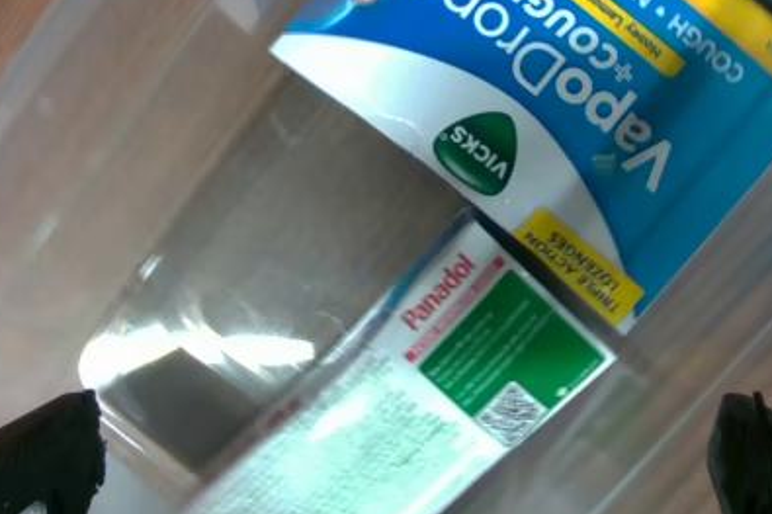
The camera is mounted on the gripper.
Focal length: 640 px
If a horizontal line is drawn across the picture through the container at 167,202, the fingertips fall below it.
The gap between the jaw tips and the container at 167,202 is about 127 millimetres.
